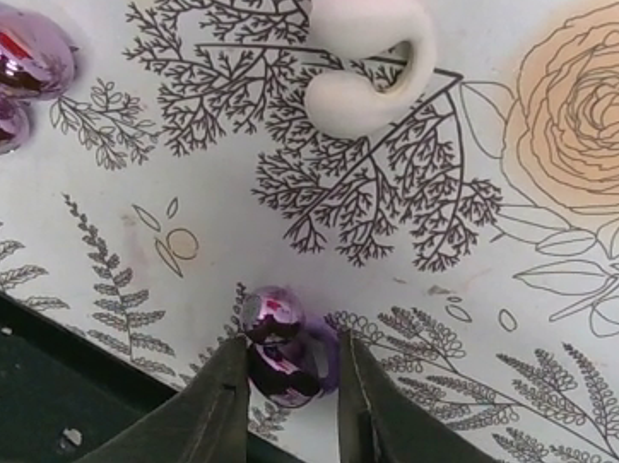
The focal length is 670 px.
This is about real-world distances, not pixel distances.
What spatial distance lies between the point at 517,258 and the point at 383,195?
0.098ft

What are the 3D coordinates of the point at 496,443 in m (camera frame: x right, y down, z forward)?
(0.044, 0.050, 0.155)

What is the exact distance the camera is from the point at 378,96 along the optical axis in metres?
0.121

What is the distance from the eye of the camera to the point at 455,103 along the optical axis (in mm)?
126

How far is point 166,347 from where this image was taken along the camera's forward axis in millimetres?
160

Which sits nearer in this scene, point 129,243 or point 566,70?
point 566,70

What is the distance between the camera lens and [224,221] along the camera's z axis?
14.4cm

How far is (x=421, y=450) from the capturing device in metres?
0.084

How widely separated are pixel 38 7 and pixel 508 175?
0.318 feet

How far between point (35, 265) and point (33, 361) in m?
0.033

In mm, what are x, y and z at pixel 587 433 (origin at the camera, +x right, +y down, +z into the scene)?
(63, 46, 149)

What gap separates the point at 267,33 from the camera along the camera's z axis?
0.416 ft

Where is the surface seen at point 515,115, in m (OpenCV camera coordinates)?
(0.038, -0.021, 0.125)

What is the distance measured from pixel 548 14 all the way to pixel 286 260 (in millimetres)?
69

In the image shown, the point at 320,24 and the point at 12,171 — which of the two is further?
the point at 12,171

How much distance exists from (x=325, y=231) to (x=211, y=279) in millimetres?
29

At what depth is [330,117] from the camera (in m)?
0.120

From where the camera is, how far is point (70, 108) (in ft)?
0.459

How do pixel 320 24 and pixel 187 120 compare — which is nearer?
pixel 320 24

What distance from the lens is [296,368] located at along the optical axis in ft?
0.468

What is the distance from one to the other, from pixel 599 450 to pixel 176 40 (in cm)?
12.7
